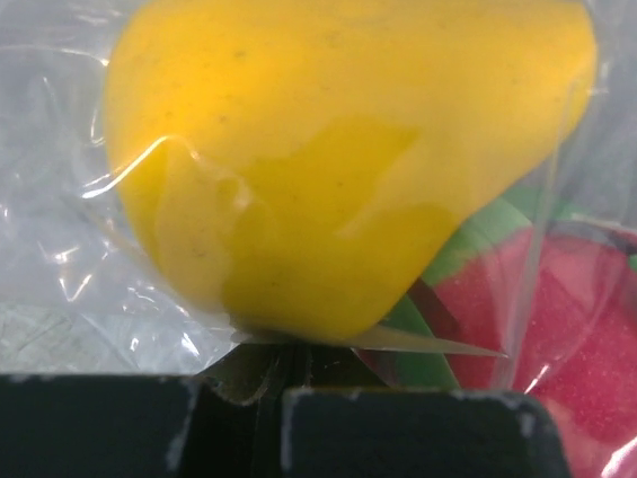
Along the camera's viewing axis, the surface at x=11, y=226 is 0.148 meters out.
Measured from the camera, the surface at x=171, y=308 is 0.168 meters away.
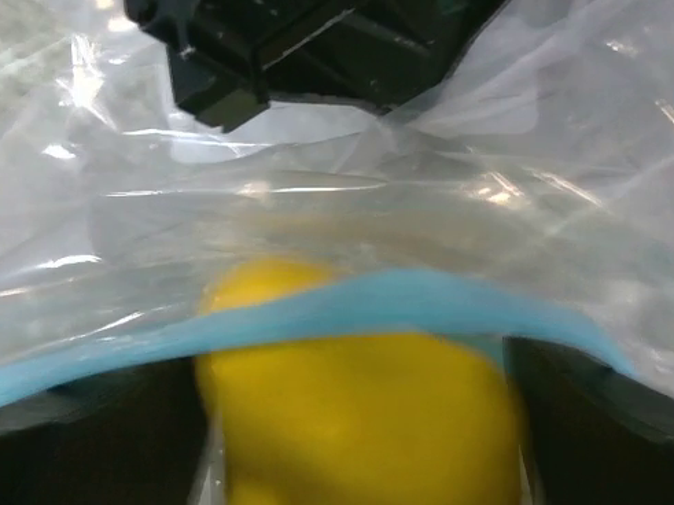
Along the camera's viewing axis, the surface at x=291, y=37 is 0.075 meters out.
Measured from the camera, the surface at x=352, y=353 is 0.109 meters away.
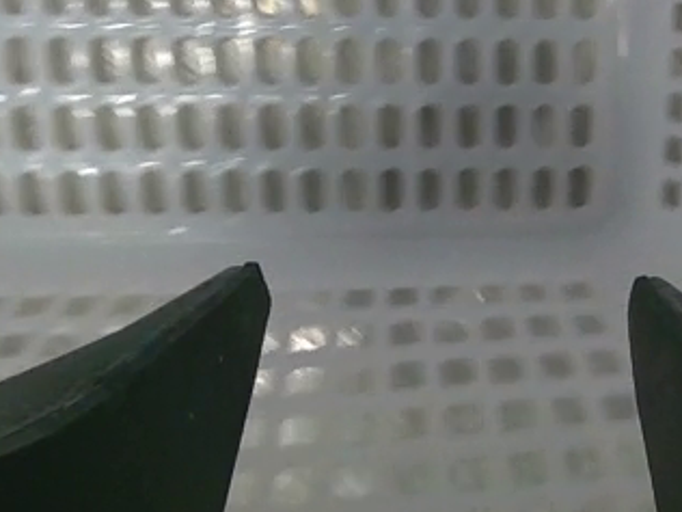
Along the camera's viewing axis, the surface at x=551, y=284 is 0.222 meters out.
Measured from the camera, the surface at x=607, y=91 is 0.207 meters away.
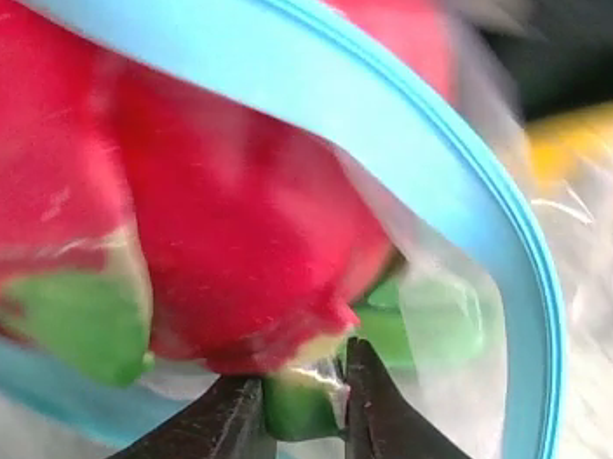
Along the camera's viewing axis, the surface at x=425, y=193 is 0.115 meters out.
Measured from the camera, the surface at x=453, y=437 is 0.205 meters away.
